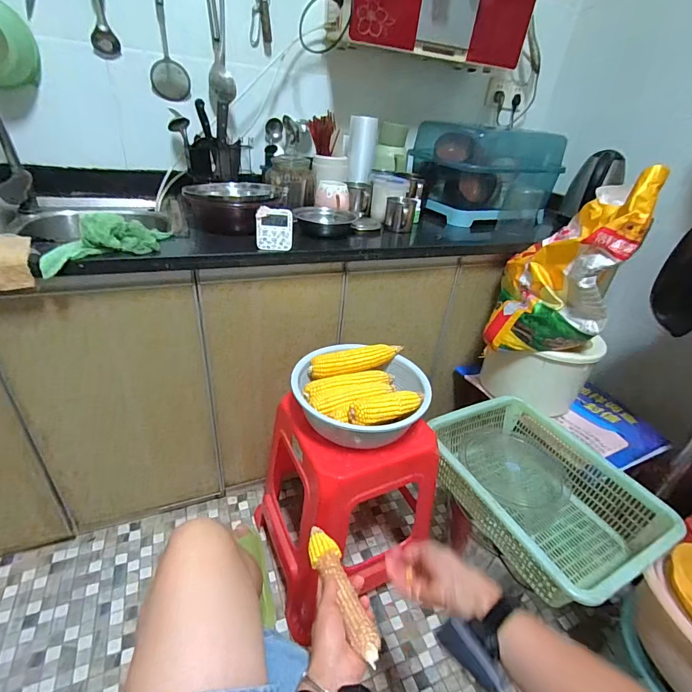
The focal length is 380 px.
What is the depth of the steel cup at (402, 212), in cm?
102.3
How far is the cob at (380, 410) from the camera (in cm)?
73.2
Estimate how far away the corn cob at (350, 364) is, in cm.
87.0
